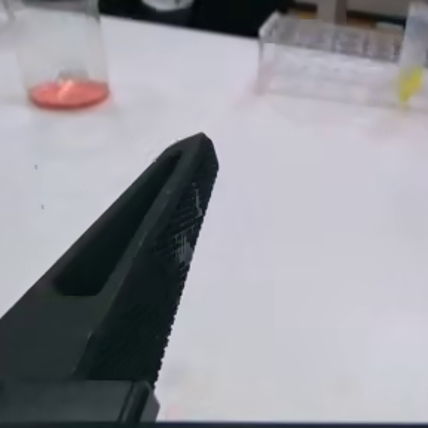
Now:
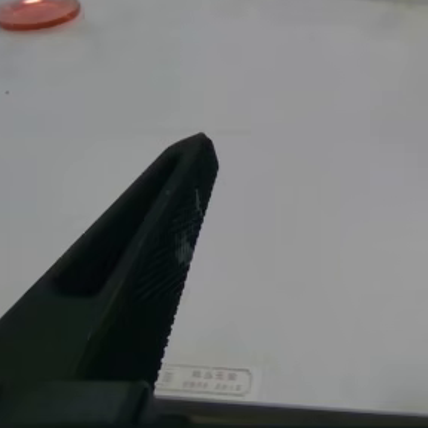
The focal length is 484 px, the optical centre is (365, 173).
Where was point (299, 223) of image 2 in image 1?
[294, 312]
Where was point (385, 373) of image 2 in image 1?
out of view
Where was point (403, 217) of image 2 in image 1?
[390, 313]
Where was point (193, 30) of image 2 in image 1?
[210, 121]
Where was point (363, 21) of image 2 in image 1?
[364, 125]
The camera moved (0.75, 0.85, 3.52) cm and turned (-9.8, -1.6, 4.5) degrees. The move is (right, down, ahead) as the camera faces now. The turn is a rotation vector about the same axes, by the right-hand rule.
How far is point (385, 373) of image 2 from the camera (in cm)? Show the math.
In image 1: out of view, so can't triangulate
Depth by eye ≈ 22.2 cm
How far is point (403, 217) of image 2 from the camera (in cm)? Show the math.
In image 1: (390, 313)
Lens distortion: small
Corrected for the turn = (390, 313) rotated by (9.8, 1.6, -4.5) degrees = (410, 224)
Parallax in x = 410 - 403 = 7 px, too small to triangulate
Depth by eye ≈ 29.5 cm
